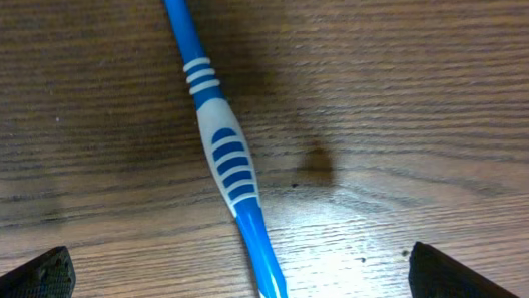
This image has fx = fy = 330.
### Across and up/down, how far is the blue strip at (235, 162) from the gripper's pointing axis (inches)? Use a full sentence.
Aligning the claw with the blue strip at (235, 162) in the gripper's frame takes 0.1 inches to the right and 1.0 inches up.

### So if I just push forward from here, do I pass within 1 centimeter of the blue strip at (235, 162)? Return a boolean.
false

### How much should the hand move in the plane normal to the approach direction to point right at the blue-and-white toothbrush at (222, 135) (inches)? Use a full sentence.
In the gripper's frame, pointing the fingers straight at the blue-and-white toothbrush at (222, 135) calls for a shift of 0.1 inches to the left and 1.3 inches up.

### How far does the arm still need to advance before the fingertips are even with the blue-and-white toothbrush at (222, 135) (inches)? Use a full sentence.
The approach depth from the fingertips to the blue-and-white toothbrush at (222, 135) is about 0.7 inches.

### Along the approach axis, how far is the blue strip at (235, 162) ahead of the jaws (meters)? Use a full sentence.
The blue strip at (235, 162) lies ahead of the gripper tips, along the gripper axis, by 0.016 meters.

